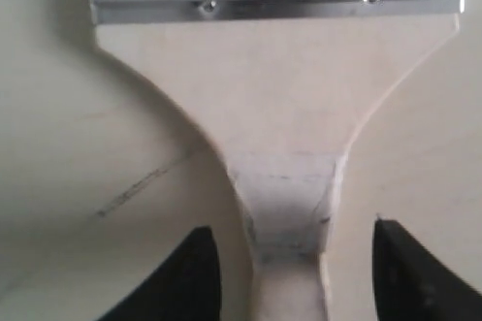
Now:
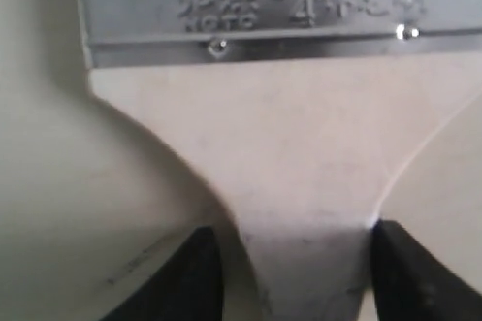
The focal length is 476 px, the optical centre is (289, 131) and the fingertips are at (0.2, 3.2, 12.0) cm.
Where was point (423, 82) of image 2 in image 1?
[383, 38]
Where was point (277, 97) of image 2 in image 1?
[260, 52]
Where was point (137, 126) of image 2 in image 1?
[138, 77]
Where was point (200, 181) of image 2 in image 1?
[192, 125]
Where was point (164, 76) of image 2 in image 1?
[162, 32]
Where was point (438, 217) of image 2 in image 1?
[395, 158]
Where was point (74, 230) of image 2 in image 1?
[71, 167]
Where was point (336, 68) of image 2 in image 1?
[311, 27]
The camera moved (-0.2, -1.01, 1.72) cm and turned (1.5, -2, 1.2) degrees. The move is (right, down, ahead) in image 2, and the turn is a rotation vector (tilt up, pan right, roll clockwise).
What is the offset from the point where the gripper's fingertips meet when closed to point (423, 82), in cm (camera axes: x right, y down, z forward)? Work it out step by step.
In image 1: (383, 38)
Lens distortion: small
Without the rotation = (383, 38) rotated by (-1.5, 2, -1.2) degrees = (398, 48)
Shift in y = 48 - 82 = -34 px
Pixels from centre = 48 - 131 = -83 px
Depth = (focal length · move down - pixels from centre · move ahead) / shift = (476 · (-1.01) - (-83) · 1.72) / (-34) = (-480.76 - (-142.76)) / (-34) = -338 / (-34) = 9.9 cm
Right of the camera = (x - centre x) · depth / focal length = (423 - 289) · 9.9 / 476 = 2.8 cm
Down from the camera = (y - centre y) · depth / focal length = (82 - 131) · 9.9 / 476 = -1.0 cm
From the fingertips = (right, down, depth) - fingertips = (2.8, -1.0, 9.9) - (0.2, 3.2, 12.0) = (2.6, -4.2, -2.1) cm
Would the fingertips close on that exact spot? no
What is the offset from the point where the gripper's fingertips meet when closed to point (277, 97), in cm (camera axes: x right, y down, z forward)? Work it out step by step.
In image 1: (260, 52)
Lens distortion: small
Without the rotation = (260, 52) rotated by (-1.5, 2, -1.2) degrees = (275, 65)
Shift in y = 65 - 97 = -32 px
Pixels from centre = 65 - 131 = -66 px
Depth = (focal length · move down - pixels from centre · move ahead) / shift = (476 · (-1.01) - (-66) · 1.72) / (-32) = (-480.76 - (-113.52)) / (-32) = -367.24 / (-32) = 11.5 cm
Right of the camera = (x - centre x) · depth / focal length = (277 - 289) · 11.5 / 476 = -0.3 cm
Down from the camera = (y - centre y) · depth / focal length = (97 - 131) · 11.5 / 476 = -0.8 cm
From the fingertips = (right, down, depth) - fingertips = (-0.3, -0.8, 11.5) - (0.2, 3.2, 12.0) = (-0.5, -4.0, -0.5) cm
Would the fingertips close on that exact spot? no
